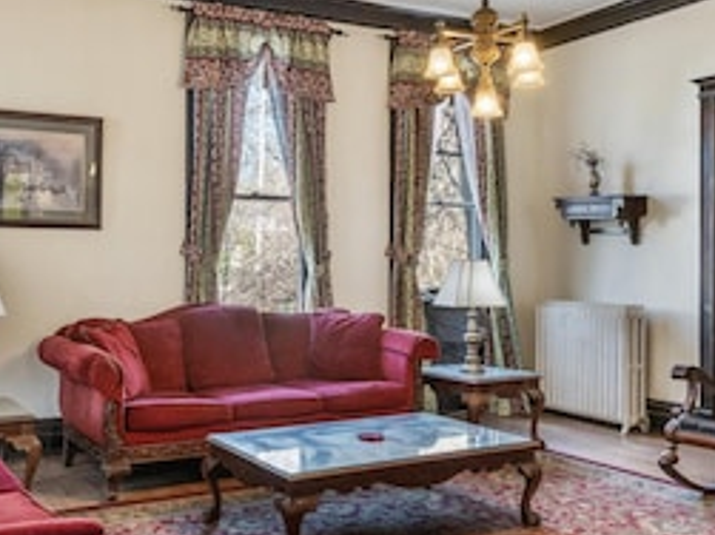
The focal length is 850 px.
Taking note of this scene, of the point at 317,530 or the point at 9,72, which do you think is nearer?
the point at 317,530

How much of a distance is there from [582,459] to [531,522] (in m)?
1.52

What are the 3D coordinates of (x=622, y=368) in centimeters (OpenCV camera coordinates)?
(187, 73, 637)

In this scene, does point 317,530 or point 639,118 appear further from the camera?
point 639,118

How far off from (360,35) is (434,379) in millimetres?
2667

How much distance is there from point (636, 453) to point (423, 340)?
5.26ft

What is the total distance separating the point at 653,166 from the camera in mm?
6545

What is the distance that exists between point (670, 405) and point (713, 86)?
2.23 m

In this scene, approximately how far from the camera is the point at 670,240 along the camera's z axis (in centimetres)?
640

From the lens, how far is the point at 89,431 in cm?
453

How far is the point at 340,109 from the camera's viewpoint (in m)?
6.37

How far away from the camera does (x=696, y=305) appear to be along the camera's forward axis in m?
6.20

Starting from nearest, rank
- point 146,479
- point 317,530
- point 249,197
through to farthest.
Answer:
point 317,530
point 146,479
point 249,197

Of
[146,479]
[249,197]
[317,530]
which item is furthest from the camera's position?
[249,197]

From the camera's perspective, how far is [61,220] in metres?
5.25

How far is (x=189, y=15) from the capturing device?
571 centimetres

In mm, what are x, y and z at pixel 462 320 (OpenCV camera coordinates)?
(793, 411, 6781)

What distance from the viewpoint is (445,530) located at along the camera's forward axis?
3991 millimetres

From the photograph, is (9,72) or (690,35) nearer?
(9,72)

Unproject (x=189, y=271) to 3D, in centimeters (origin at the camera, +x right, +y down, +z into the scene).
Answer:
(-115, 3, 568)

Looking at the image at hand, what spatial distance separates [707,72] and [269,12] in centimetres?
304

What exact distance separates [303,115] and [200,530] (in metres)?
3.23

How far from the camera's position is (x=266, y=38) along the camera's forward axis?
6004mm
